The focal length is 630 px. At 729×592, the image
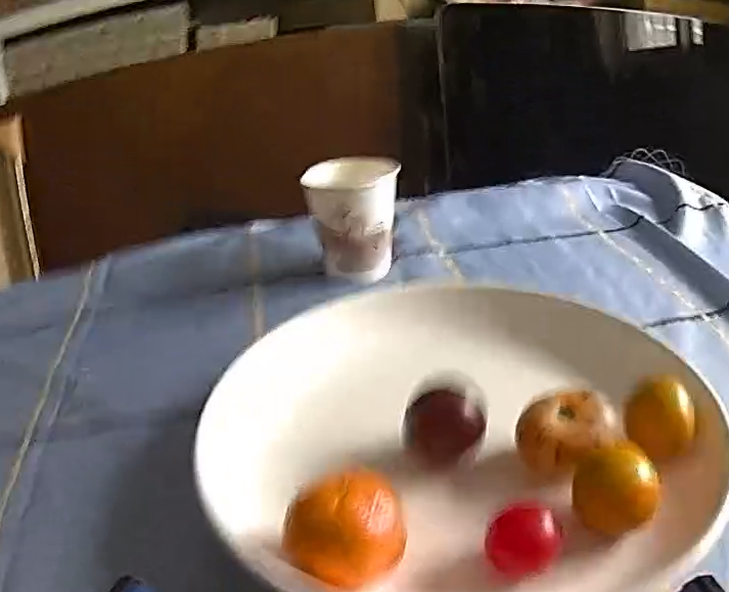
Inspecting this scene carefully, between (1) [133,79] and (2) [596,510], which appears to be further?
(1) [133,79]

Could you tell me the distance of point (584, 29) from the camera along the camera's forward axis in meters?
1.200

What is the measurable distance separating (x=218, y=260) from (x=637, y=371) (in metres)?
0.367

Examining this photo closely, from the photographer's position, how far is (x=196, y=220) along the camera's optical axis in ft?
4.179

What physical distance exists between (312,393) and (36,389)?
21.2 cm

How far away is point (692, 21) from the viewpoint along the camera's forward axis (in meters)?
1.229

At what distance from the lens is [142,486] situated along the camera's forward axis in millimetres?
304

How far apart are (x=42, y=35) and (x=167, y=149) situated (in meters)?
0.389

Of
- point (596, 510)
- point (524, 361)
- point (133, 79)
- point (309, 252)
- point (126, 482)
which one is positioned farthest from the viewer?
point (133, 79)

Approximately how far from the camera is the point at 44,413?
372mm

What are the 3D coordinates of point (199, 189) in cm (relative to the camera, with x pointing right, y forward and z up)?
(-33.6, 125.4, 22.5)

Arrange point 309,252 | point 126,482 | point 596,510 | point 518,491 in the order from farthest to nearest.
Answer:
point 309,252, point 126,482, point 518,491, point 596,510

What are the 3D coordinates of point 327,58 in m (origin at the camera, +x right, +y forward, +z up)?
(-0.080, 1.225, 0.488)

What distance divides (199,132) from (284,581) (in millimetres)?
1148

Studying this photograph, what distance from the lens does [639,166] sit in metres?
0.683

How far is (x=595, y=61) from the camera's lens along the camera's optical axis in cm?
123.0

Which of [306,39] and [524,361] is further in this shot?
[306,39]

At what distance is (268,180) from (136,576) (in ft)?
3.600

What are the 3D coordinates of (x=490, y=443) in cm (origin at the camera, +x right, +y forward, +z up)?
(6.4, 30.9, -7.4)

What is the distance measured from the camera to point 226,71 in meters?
1.194

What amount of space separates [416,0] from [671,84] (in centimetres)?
60.2

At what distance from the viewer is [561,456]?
256mm

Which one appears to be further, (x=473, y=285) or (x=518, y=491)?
(x=473, y=285)
